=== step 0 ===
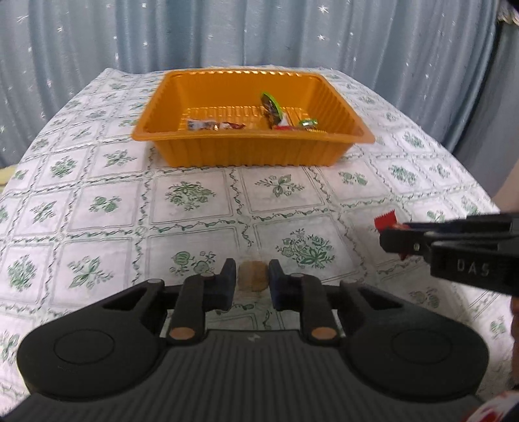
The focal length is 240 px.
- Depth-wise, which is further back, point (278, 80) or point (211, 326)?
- point (278, 80)
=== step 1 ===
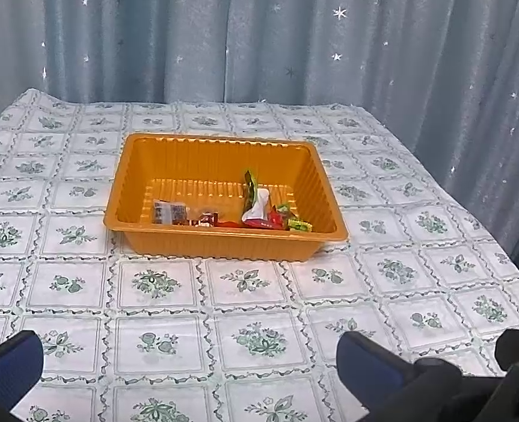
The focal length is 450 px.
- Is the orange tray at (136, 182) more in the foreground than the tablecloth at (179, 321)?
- no
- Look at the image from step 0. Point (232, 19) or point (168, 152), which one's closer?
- point (168, 152)
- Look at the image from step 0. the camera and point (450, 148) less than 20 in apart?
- no
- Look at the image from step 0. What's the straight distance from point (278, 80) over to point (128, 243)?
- approx. 13.4 in
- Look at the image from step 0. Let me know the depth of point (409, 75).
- approx. 28.1 in
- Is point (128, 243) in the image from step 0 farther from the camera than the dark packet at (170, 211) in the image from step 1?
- no
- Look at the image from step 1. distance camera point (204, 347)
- approx. 16.7 in
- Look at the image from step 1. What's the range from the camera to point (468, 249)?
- approx. 24.1 in
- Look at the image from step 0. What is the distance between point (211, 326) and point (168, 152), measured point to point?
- approx. 7.4 in
